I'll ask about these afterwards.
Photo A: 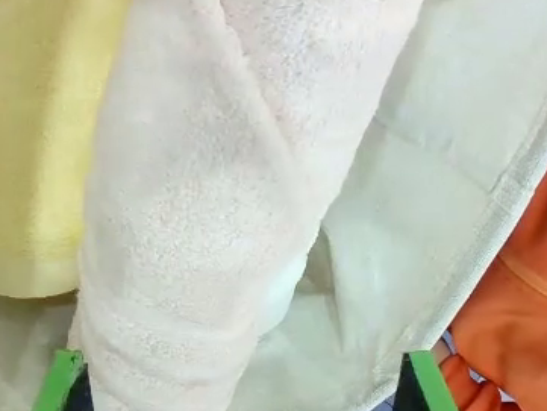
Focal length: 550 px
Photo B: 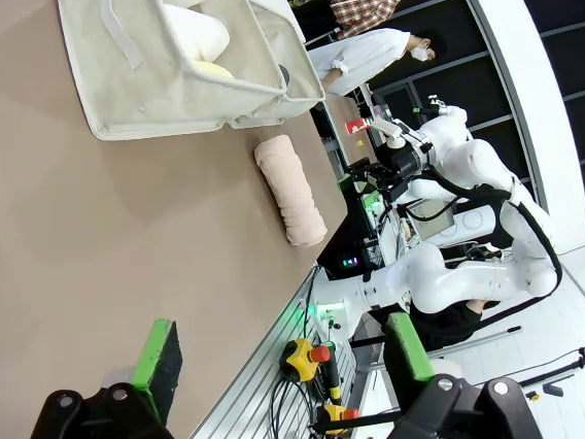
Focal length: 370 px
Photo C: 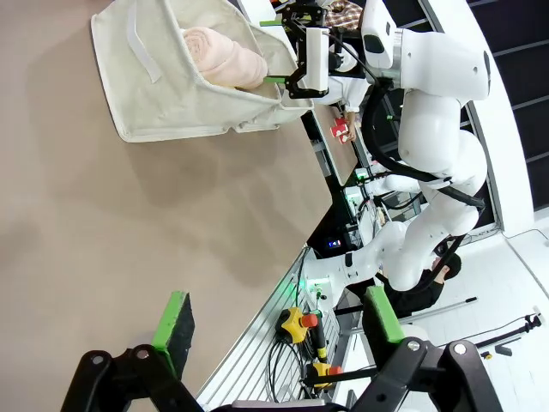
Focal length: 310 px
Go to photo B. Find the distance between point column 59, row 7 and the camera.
Approx. 329 mm.
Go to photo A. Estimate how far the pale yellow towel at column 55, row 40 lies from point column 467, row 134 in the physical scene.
Approx. 178 mm.
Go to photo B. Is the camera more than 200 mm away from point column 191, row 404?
Yes.
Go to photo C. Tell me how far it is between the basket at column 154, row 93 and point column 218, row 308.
Approx. 305 mm.
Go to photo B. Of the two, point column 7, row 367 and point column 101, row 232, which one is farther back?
Point column 101, row 232.
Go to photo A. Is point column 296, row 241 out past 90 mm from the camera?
Yes.
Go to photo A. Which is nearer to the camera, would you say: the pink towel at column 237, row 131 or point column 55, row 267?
The pink towel at column 237, row 131.
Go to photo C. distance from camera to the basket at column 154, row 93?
Approx. 335 mm.
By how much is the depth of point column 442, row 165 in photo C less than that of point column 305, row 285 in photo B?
665 mm.
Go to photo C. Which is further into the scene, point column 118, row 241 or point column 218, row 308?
Point column 218, row 308.
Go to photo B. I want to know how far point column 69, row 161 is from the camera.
Approx. 315 mm.
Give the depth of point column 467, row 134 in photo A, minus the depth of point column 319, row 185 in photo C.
-861 mm.
